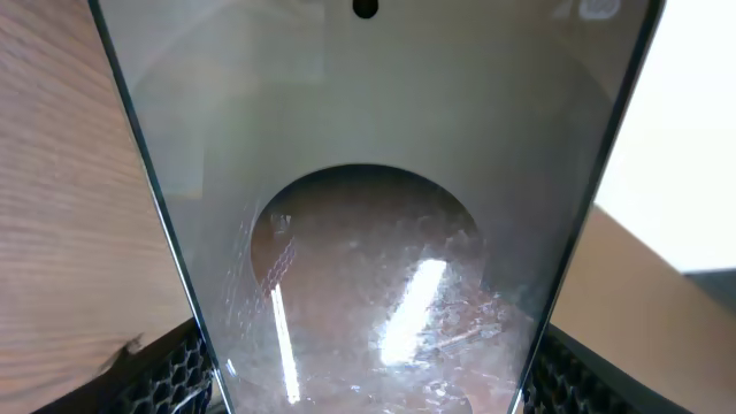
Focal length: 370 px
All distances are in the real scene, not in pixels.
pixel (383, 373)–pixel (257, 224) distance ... 48 millimetres
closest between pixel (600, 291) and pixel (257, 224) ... pixel (257, 224)
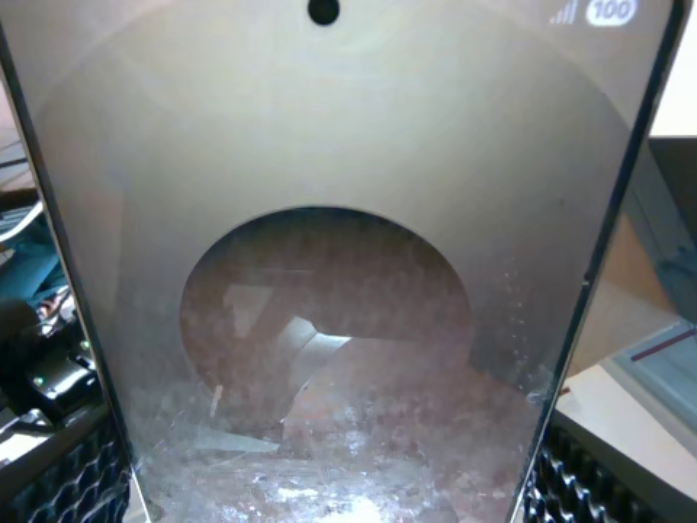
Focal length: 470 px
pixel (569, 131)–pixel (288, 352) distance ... 54 millimetres
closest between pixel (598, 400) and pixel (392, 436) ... pixel (392, 436)
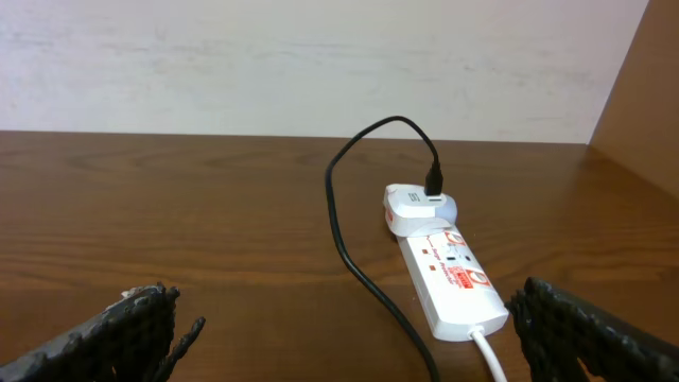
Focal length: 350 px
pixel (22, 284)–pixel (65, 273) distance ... 30 millimetres
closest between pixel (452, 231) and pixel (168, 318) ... pixel (168, 318)
